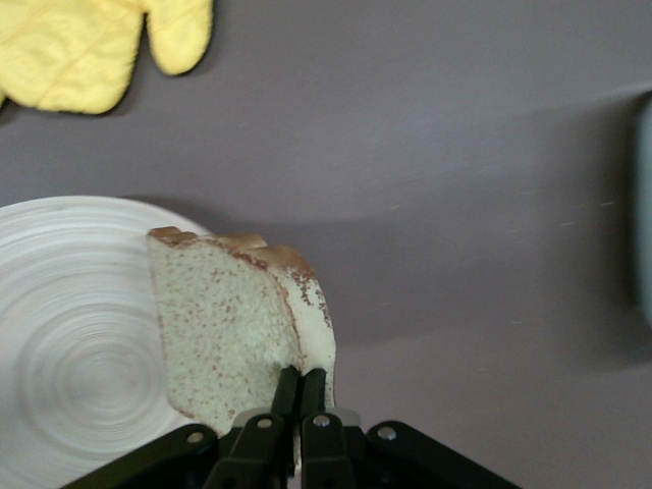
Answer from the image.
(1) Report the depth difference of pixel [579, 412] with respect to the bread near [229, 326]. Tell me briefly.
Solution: Pixel [579, 412] sits 23.6 cm further back.
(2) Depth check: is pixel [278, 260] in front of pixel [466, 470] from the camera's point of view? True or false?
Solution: false
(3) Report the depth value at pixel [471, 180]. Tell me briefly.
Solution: 36.2 cm or so.
